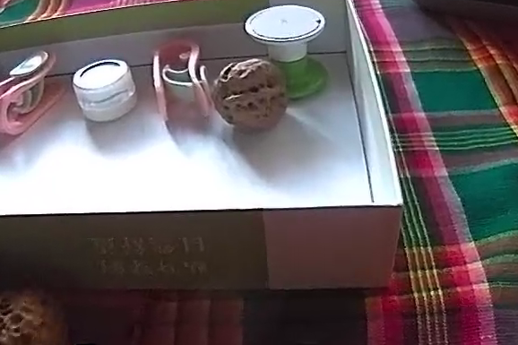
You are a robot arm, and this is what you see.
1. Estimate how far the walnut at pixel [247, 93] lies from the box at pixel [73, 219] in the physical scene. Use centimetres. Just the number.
9.0
